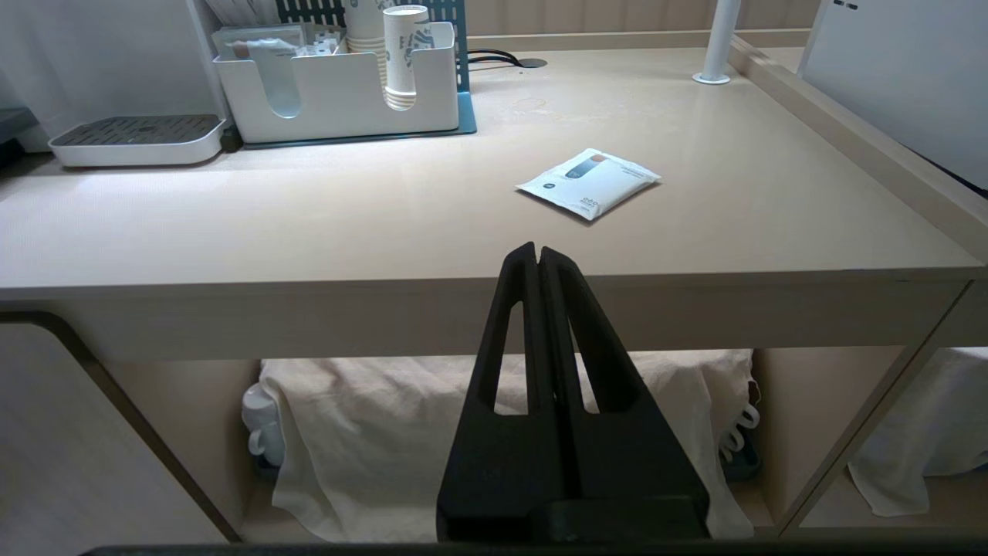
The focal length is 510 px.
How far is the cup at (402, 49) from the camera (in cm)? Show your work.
True size ~ 5.3 cm
Opposite edges: (386, 50), (430, 48)
Apparent size = sqrt((430 - 386)**2 + (50 - 48)**2) = 44 px
Depth = focal length * true size / apparent size = 510 * 5.3 / 44 = 61.4 cm
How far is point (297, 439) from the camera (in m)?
0.744
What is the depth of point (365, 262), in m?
0.438
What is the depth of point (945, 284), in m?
0.431
